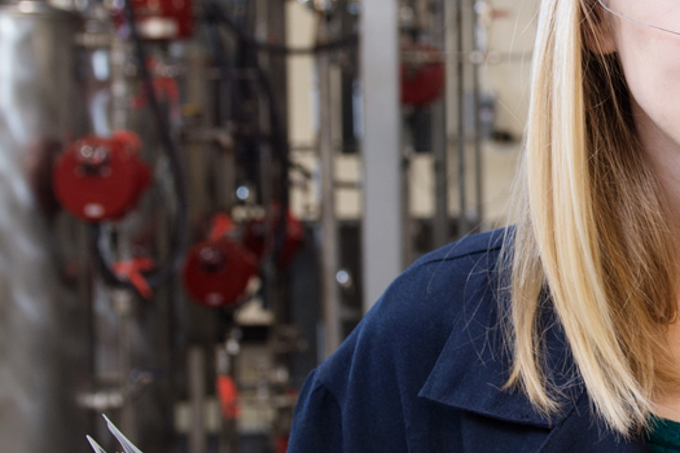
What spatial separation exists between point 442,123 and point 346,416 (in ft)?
9.41

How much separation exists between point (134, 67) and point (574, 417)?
2755mm

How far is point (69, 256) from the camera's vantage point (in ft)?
8.96

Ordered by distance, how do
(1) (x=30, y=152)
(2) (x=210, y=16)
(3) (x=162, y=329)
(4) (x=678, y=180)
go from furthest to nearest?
(3) (x=162, y=329) > (2) (x=210, y=16) > (1) (x=30, y=152) > (4) (x=678, y=180)

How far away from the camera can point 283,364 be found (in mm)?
3708

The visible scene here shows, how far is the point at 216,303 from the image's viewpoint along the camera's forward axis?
3.16 metres

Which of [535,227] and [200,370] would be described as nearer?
[535,227]

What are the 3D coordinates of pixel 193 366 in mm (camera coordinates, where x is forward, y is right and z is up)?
(3440, -495, -488)

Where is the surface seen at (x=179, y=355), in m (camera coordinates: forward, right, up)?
(4.07, -0.64, -0.53)

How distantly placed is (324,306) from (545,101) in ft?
7.13

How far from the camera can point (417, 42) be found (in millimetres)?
3500

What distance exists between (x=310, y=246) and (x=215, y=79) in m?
0.90

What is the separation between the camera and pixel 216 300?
10.4 feet

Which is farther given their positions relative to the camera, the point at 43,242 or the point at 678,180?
the point at 43,242

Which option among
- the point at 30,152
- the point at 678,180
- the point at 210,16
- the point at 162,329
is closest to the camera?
the point at 678,180

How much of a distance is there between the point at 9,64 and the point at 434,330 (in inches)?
78.8

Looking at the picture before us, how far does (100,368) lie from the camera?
12.6 ft

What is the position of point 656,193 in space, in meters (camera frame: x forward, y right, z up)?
(0.82, 0.29, 0.03)

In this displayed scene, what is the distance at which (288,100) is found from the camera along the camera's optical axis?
4.51 meters

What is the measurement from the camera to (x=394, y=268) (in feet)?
6.79

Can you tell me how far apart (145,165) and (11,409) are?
28.0 inches

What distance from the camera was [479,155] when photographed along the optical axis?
3.87 m

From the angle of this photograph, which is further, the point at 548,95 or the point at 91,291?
the point at 91,291
